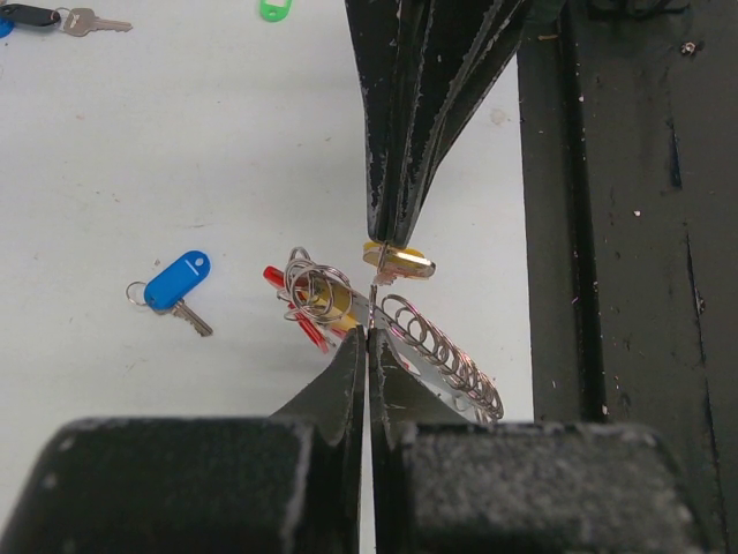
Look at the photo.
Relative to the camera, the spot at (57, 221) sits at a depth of 12.4 in.
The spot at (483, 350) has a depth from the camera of 11.1 in.
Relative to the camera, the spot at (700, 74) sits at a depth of 12.4 in.
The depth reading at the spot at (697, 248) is 11.3 in.
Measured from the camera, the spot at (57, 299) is 11.9 in away.
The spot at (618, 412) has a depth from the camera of 10.6 in.
